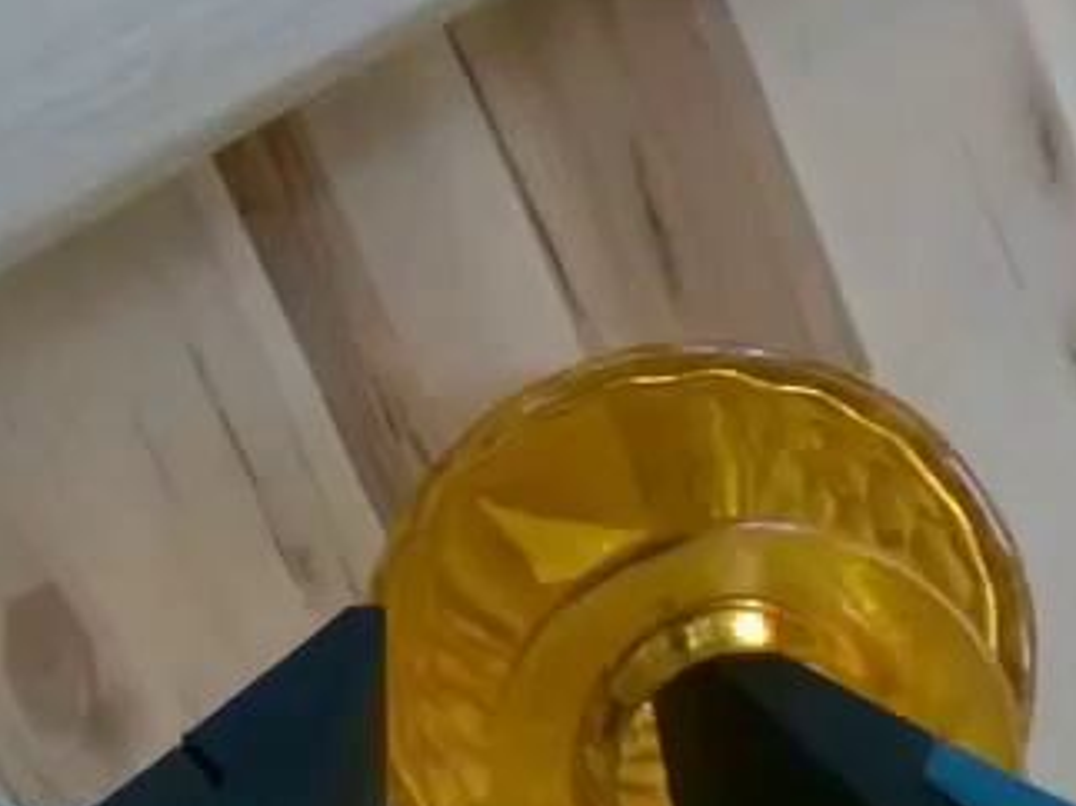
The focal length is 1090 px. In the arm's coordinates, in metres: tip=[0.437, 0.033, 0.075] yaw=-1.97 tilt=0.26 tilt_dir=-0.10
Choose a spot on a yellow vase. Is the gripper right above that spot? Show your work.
Yellow vase: pixel (701, 507)
Where the gripper would land: (541, 650)
Gap right in the image ~ 0.014 m
Gap up in the image ~ 0.016 m
Image right, in the arm's axes = (cos(yaw), sin(yaw)) = (cos(-1.97), sin(-1.97)) = (-0.389, -0.921)
Image up, in the arm's axes = (-sin(yaw), cos(yaw)) = (0.921, -0.389)
Move = gap right * image right + gap up * image up = 0.014 * (-0.389, -0.921) + 0.016 * (0.921, -0.389) = (0.009, -0.019) m
New position = tip + move = (0.437, 0.033) + (0.009, -0.019) = (0.446, 0.014) m
Length of the move = sqrt(0.009**2 + (-0.019)**2) = 0.021 m
Lined up (within 0.02 m)? 0.021 >= 0.02, so no
